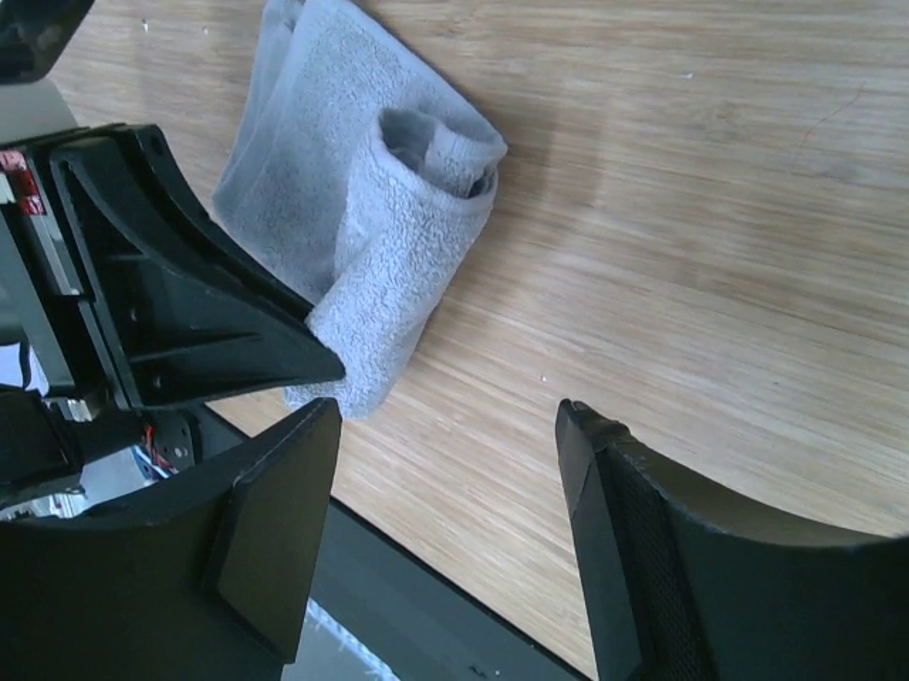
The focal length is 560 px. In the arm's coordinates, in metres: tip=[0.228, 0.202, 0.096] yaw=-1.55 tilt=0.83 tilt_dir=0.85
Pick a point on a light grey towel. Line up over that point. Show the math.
Light grey towel: at (358, 185)
Spot straight below the gripper: (589, 327)
Offset right in the picture ≈ -0.066 m
Offset up in the picture ≈ 0.052 m
Picture right, in the arm's axes = (cos(yaw), sin(yaw)) = (cos(-1.55), sin(-1.55)) = (0.021, -1.000)
Picture up, in the arm's axes = (-sin(yaw), cos(yaw)) = (1.000, 0.021)
Move = offset right × picture right + offset up × picture up = -0.066 × (0.021, -1.000) + 0.052 × (1.000, 0.021) = (0.051, 0.067) m
Target = tip + move = (0.228, 0.202) + (0.051, 0.067) = (0.279, 0.269) m
Distance to move = √(0.051² + 0.067²) = 0.084 m
Lined up before the move (within 0.02 m)? 0.084 ≥ 0.02, so no
